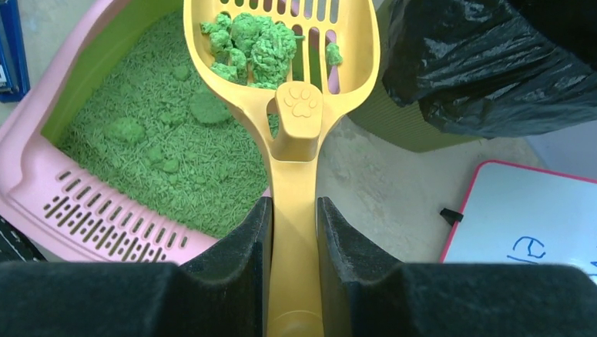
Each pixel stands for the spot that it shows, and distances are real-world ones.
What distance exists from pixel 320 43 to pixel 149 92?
294 mm

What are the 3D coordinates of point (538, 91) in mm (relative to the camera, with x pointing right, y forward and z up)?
(193, 265, 61)

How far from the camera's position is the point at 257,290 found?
0.077 metres

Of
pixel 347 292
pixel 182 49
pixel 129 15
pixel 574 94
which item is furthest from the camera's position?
pixel 182 49

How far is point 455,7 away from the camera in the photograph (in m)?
0.250

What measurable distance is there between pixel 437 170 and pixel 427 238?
0.115 metres

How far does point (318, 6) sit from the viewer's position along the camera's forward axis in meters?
0.207

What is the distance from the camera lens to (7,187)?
295mm

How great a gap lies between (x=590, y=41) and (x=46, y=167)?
23.49 inches

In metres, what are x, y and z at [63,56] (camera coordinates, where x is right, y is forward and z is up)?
(-0.214, 0.302, 0.102)

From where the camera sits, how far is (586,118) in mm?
296

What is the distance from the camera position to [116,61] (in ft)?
1.351

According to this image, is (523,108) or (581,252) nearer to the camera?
(523,108)

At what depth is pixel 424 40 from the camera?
270mm

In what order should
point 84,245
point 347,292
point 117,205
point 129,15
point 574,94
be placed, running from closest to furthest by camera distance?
point 347,292 → point 574,94 → point 84,245 → point 117,205 → point 129,15

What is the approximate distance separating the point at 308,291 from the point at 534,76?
25.2 cm

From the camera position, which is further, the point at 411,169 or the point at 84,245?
the point at 411,169

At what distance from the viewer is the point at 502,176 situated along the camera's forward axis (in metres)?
0.534

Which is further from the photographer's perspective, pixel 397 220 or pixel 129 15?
pixel 397 220

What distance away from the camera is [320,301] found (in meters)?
0.124

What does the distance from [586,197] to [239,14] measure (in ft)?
1.770

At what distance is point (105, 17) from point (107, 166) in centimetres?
16.6

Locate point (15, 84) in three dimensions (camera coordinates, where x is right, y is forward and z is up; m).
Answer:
(-0.322, 0.378, 0.096)
